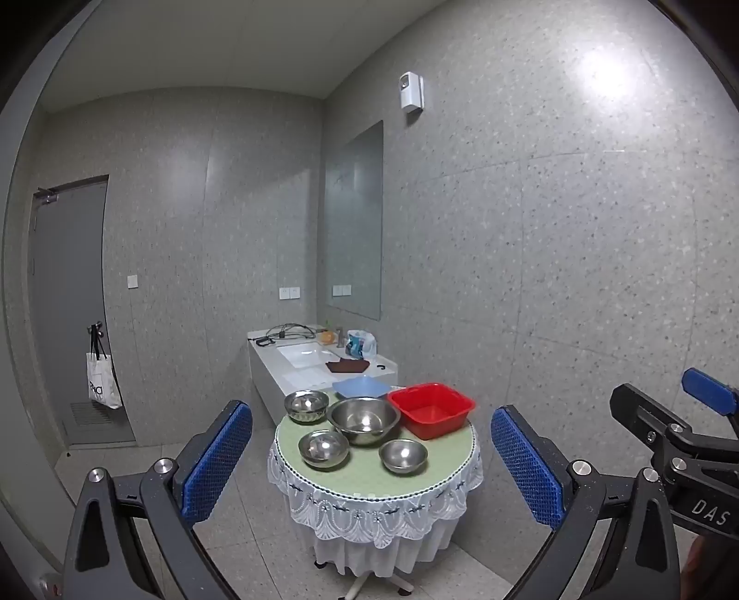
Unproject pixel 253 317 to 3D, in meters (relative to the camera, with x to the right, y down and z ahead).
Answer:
(-0.857, -0.041, 2.063)

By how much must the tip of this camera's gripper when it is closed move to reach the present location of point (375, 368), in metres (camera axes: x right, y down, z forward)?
(0.047, 0.214, 1.424)

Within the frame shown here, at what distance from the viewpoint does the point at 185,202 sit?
170.7 cm

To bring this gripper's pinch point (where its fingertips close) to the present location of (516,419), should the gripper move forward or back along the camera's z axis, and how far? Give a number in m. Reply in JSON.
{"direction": "back", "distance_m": 0.036}

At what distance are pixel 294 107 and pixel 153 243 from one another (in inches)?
65.82

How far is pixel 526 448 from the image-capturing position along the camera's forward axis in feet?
0.262

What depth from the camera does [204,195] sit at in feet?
5.806

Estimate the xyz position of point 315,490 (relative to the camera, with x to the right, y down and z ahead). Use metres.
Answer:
(-0.110, 0.354, 0.528)

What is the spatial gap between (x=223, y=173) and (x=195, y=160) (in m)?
0.280

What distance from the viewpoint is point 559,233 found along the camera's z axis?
0.664 m

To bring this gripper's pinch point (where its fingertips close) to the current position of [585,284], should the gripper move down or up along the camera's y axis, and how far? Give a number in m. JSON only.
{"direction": "up", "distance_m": 0.139}

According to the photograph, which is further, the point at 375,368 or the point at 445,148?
the point at 375,368

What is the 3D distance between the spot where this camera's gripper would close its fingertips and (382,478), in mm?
548

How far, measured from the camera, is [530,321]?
0.783 m

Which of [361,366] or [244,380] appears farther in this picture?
[244,380]

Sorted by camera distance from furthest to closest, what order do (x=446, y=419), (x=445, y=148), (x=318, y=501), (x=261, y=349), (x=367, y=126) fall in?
(x=261, y=349), (x=367, y=126), (x=445, y=148), (x=446, y=419), (x=318, y=501)

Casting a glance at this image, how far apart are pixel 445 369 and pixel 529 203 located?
2.323ft

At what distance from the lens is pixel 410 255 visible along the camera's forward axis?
4.203 feet

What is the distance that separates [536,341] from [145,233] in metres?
2.414

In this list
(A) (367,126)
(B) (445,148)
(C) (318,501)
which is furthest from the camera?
(A) (367,126)

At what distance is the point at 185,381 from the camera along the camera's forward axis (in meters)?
1.837

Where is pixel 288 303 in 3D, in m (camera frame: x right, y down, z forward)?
(-0.608, -0.154, 2.183)

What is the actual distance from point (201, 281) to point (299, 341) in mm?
893

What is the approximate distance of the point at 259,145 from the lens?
1.909 m

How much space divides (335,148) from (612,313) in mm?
2110

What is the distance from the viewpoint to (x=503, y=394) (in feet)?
2.888

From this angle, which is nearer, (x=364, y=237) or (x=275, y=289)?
(x=364, y=237)
